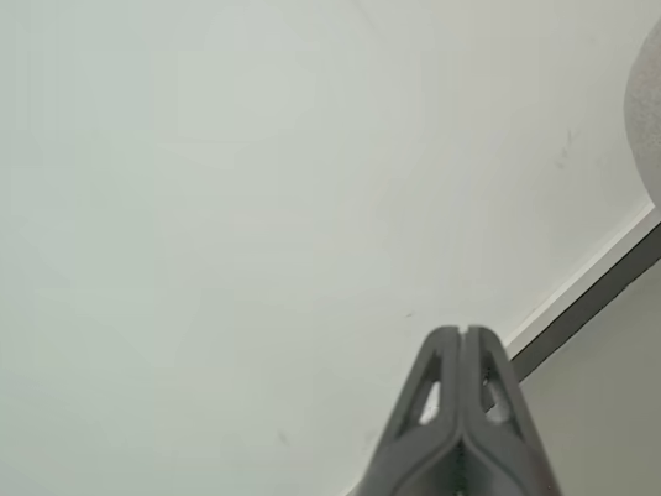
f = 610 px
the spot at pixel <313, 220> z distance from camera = 29.0 in
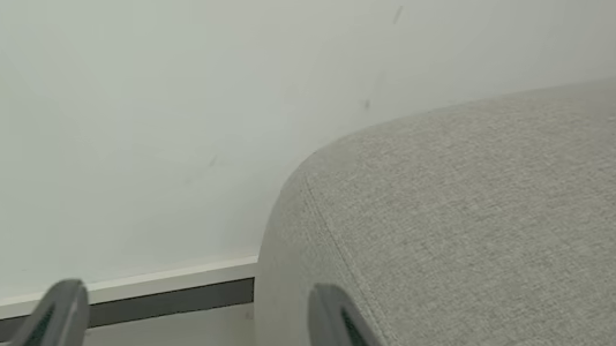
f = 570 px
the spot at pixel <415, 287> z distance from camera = 10.3 in
